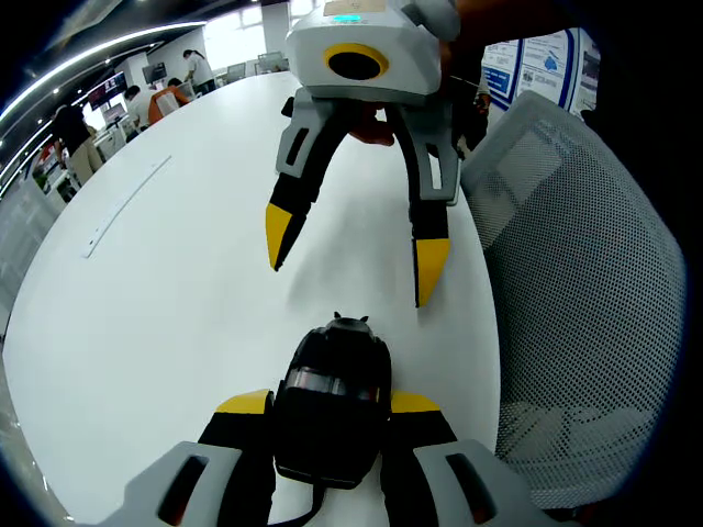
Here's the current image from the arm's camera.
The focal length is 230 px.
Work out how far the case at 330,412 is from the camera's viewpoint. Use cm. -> 7.5 cm.
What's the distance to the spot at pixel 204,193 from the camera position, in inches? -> 11.4 in.
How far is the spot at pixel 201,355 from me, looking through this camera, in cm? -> 16.6 cm.
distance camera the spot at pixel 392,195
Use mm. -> 260 mm.
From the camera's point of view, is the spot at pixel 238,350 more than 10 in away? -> No.
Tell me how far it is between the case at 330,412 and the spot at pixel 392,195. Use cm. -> 24.6 cm.
